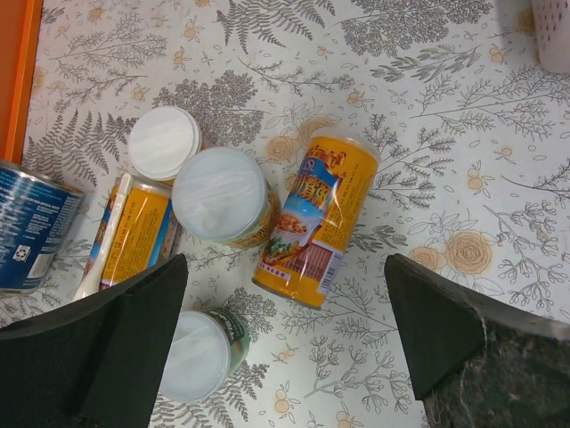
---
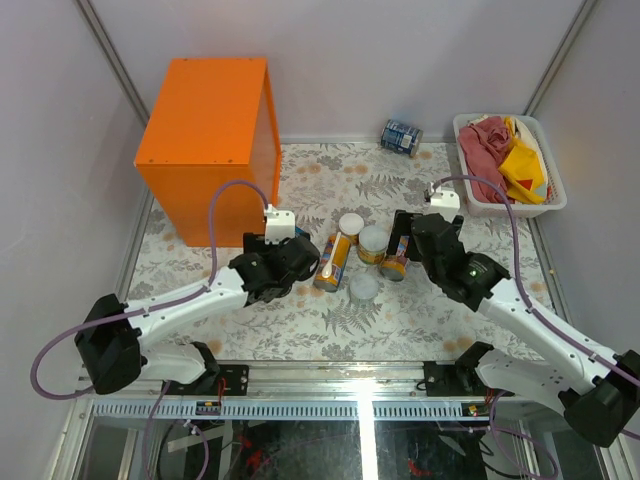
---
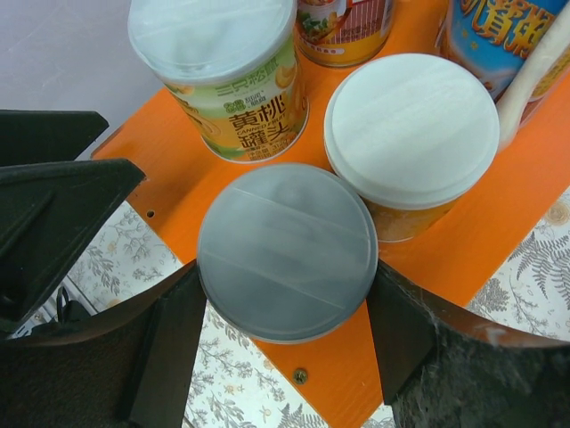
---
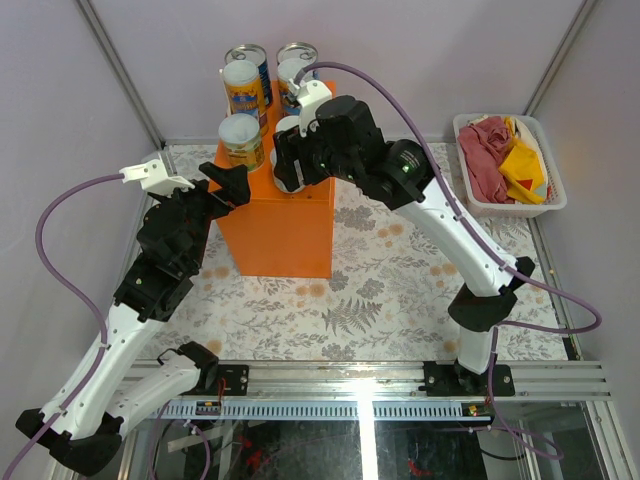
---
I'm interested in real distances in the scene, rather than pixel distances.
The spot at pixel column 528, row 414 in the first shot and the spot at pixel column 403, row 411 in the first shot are 27.5 cm apart.
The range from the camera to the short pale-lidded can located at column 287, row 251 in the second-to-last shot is 12.4 cm.
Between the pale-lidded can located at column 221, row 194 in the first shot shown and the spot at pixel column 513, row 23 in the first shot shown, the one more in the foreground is the pale-lidded can located at column 221, row 194 in the first shot shown.
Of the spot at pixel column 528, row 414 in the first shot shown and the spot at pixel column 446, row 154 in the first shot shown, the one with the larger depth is the spot at pixel column 446, row 154 in the first shot shown.
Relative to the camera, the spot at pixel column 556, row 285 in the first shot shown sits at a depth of 29.9 cm.
